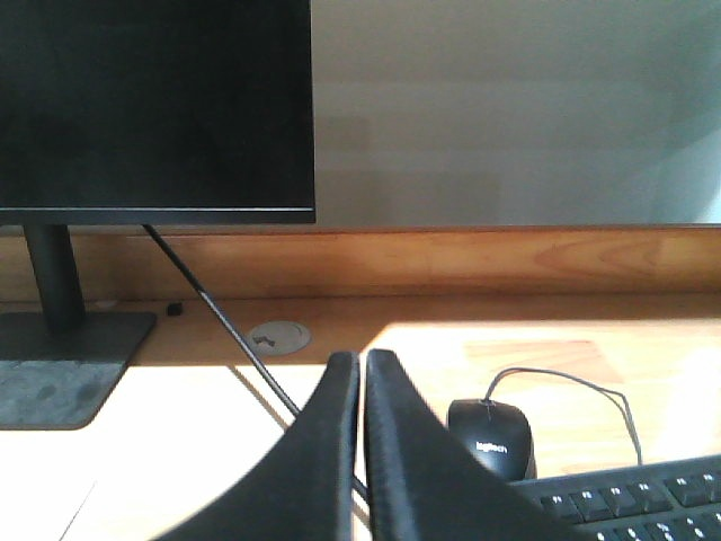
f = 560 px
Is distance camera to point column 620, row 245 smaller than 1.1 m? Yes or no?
Yes.
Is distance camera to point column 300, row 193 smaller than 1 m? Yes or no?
Yes.
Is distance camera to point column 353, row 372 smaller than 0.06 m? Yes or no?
No.
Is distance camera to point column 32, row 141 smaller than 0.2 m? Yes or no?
No.
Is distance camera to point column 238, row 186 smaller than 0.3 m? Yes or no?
No.
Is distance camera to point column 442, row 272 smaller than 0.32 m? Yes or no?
No.
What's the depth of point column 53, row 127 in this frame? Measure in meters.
The distance between the lens and point column 53, row 127 is 0.411 m.
